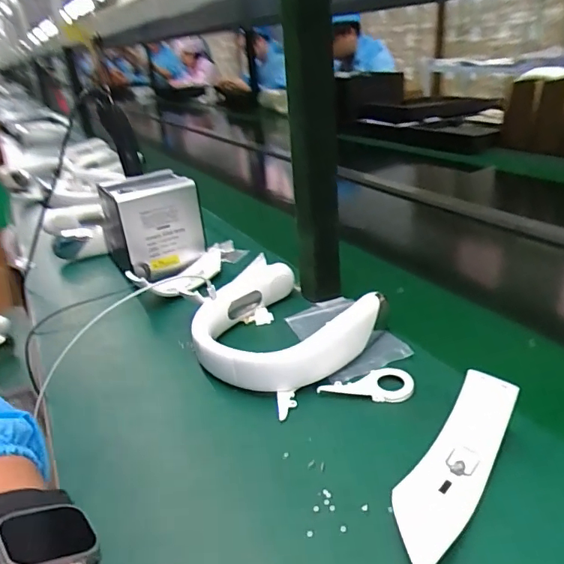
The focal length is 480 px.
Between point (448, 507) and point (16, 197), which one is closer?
point (448, 507)

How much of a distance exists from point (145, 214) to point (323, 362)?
37.6 centimetres

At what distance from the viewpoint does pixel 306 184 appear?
181.3cm

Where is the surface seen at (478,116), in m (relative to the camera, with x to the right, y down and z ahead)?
(0.704, -0.592, 1.711)

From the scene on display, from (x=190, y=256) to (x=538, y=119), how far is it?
1.12 m

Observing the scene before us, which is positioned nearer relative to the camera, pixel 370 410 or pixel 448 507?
pixel 448 507

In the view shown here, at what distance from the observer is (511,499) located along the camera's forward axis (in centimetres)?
35.8

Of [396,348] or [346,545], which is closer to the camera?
[346,545]

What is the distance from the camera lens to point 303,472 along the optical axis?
40.1 cm

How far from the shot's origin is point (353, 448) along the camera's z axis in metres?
0.42

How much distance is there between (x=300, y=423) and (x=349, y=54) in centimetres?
248.0

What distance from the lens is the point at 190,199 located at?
75.9 centimetres

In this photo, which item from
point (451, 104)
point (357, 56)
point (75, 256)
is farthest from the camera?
point (357, 56)

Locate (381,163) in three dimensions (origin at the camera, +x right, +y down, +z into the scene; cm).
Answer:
(35.1, -41.7, 168.8)

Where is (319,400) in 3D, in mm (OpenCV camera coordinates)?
(37, 119, 481)

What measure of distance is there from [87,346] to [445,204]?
30.13 inches

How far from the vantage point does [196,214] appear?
780 millimetres

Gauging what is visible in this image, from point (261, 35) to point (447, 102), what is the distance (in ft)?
4.42

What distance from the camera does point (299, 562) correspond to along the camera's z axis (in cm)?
34.0

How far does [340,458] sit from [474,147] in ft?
4.37

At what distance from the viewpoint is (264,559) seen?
1.138 feet

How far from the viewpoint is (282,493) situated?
0.39 metres

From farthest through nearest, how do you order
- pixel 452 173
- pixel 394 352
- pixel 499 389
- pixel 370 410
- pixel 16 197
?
pixel 452 173 → pixel 16 197 → pixel 394 352 → pixel 370 410 → pixel 499 389
